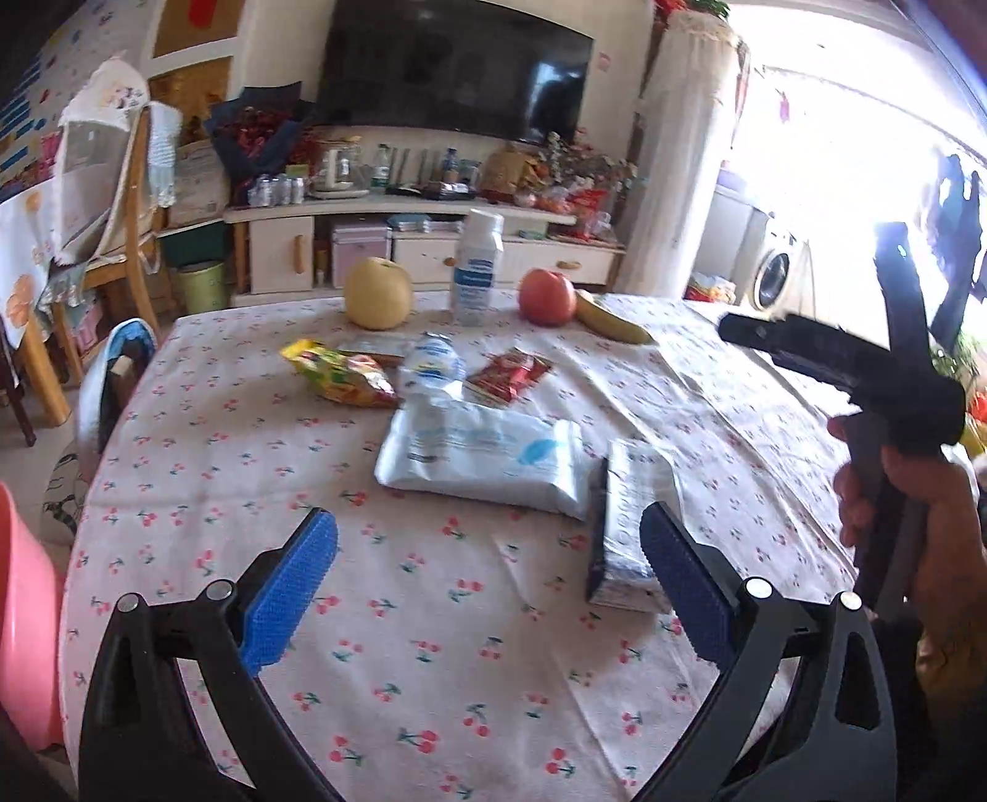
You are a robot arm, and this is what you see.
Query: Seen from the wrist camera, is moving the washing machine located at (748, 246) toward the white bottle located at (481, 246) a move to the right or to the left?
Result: Left.
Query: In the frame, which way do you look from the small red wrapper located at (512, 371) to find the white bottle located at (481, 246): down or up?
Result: Up.
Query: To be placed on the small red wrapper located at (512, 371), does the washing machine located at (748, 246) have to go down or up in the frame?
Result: Down.
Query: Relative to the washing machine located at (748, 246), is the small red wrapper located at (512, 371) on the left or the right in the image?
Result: Left.
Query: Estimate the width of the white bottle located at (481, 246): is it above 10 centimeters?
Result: No.
